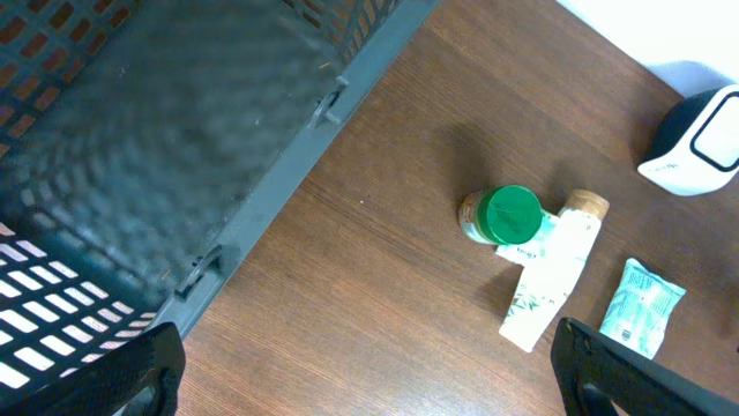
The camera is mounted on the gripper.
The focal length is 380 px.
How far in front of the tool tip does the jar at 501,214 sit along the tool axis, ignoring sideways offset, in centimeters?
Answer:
~29.2 cm
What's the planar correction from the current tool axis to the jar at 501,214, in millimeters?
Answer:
right 142 mm, down 112 mm
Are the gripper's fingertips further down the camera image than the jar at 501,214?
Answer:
yes
